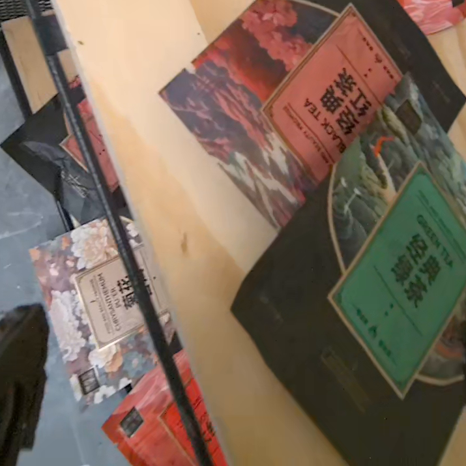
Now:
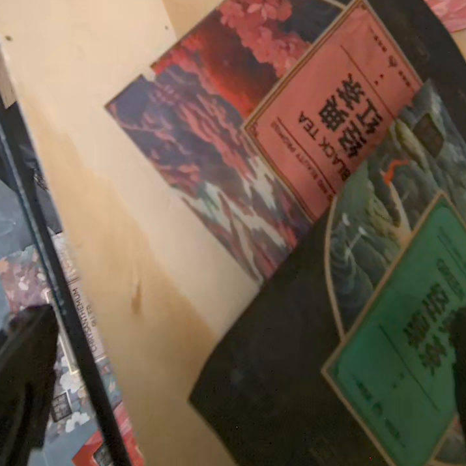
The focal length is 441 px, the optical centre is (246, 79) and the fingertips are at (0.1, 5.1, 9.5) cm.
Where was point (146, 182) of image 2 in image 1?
[189, 151]
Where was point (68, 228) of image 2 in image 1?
[129, 188]
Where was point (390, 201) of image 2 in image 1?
[379, 168]
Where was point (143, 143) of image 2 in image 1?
[188, 120]
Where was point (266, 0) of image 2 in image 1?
[277, 10]
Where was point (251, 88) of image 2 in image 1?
[267, 79]
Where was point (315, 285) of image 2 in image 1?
[321, 232]
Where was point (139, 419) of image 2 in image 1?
[190, 337]
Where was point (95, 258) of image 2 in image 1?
[151, 211]
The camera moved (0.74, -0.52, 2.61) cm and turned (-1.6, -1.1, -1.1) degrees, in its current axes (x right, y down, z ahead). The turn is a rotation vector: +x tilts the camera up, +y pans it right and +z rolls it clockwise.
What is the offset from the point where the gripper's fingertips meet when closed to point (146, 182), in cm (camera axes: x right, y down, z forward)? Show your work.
Same point in image 1: (189, 151)
Lens distortion: small
With the camera's turn undone = (189, 151) rotated by (1.6, 1.1, 1.1) degrees = (197, 137)
Disparity in x = 197 − 146 = 51 px
Pixels from centre = 197 − 246 = -49 px
Depth = (focal length × move right − pixels from centre × move ahead) ÷ disparity = (441 × 0.74 − (-49) × 2.61) ÷ 51 = (326.34 − (-127.89)) ÷ 51 = 454.23 ÷ 51 = 8.9 cm
Right of the camera ≈ -2.0 cm
Down from the camera ≈ 1.9 cm
Offset = (right, down, depth) − fingertips = (-2.0, 1.9, 8.9) − (0.1, 5.1, 9.5) = (-2.1, -3.2, -0.6) cm
Between the fingers? no
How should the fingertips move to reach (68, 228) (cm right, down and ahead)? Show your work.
Same point in image 1: (129, 188)
Lens distortion: small
With the camera's turn undone = (129, 188) rotated by (1.6, 1.1, 1.1) degrees = (137, 172)
Disparity in x = 137 − 68 = 69 px
Pixels from centre = 137 − 246 = -109 px
Depth = (focal length × move right − pixels from centre × move ahead) ÷ disparity = (441 × 0.74 − (-109) × 2.61) ÷ 69 = (326.34 − (-284.49)) ÷ 69 = 610.83 ÷ 69 = 8.9 cm
Right of the camera ≈ -3.6 cm
Down from the camera ≈ 2.8 cm
Offset = (right, down, depth) − fingertips = (-3.6, 2.8, 8.9) − (0.1, 5.1, 9.5) = (-3.7, -2.3, -0.6) cm
Between the fingers? no
